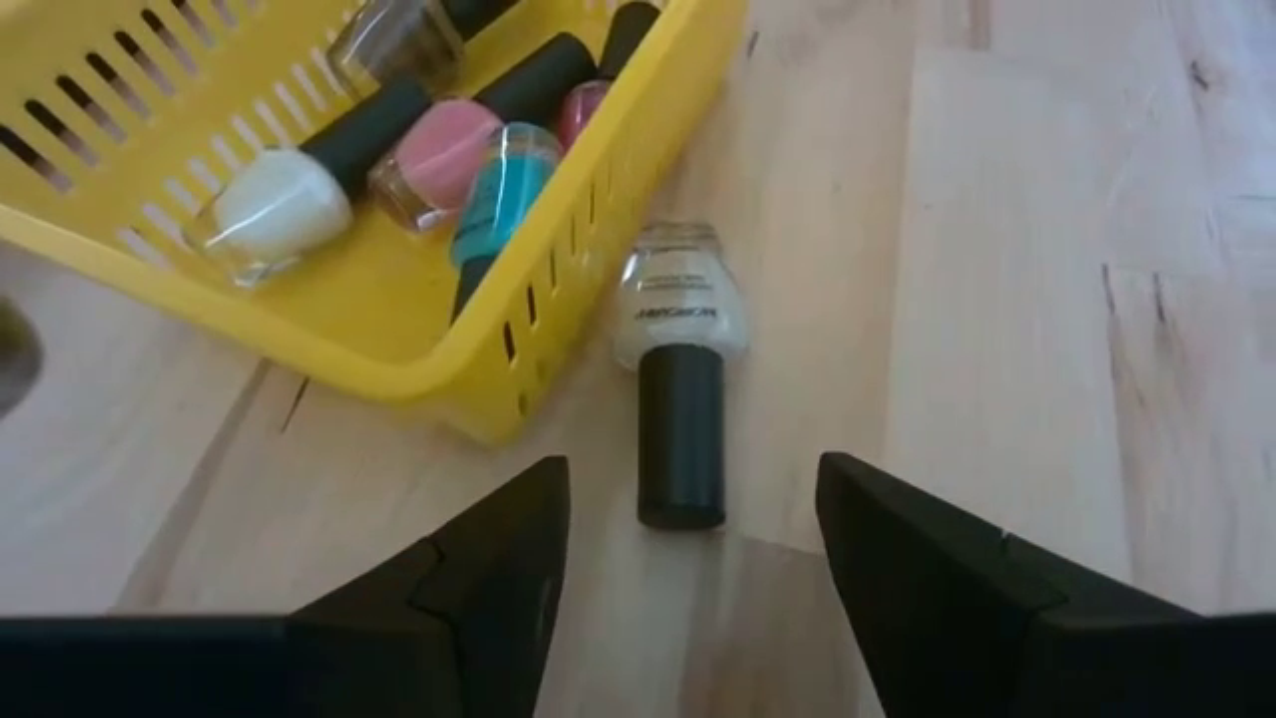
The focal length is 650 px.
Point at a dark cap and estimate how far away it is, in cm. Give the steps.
Position in the image: (680, 367)
Opposite edges: (681, 346), (681, 529)
Span in the image = 529 − 346 = 183 px
Real span ≈ 3.4 cm
Distance from the camera = focal length × real span ÷ span in the image = 650 × 3.4 ÷ 183 = 12.1 cm
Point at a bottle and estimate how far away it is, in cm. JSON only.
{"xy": [680, 322], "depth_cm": 12.7}
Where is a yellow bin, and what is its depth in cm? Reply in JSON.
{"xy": [152, 88], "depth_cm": 13.2}
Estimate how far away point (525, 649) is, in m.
0.080
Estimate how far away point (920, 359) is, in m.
0.136
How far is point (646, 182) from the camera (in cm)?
14.1
